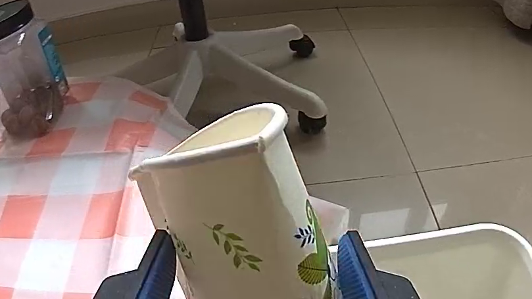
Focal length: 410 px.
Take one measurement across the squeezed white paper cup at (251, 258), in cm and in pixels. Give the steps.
Actual size ~ 4.6 cm
Edge pixels: (182, 289), (323, 228)
Size in pixels = sqrt((323 - 182)**2 + (289 - 228)**2) = 154 px
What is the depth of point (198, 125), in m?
0.863
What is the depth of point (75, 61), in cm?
119.0
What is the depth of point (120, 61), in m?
1.148
